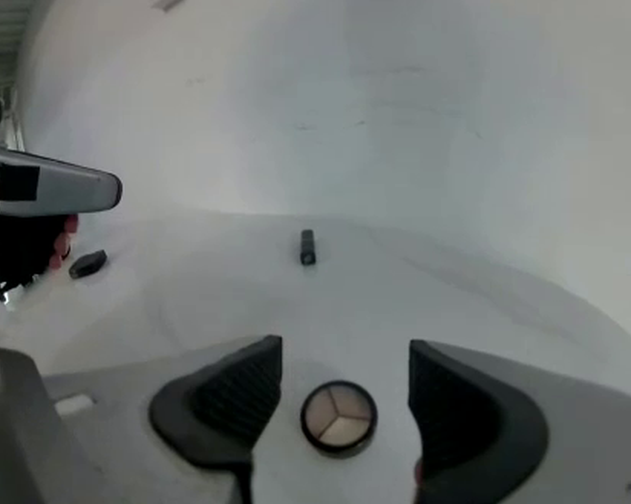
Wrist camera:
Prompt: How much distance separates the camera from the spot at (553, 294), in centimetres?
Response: 18.7 centimetres

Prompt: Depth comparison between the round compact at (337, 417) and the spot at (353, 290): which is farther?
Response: the spot at (353, 290)

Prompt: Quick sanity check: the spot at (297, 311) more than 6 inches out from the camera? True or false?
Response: true

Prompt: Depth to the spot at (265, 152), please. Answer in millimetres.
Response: 442 millimetres

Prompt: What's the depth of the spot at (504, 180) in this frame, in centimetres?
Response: 29.5 centimetres

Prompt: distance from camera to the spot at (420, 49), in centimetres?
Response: 25.3 centimetres

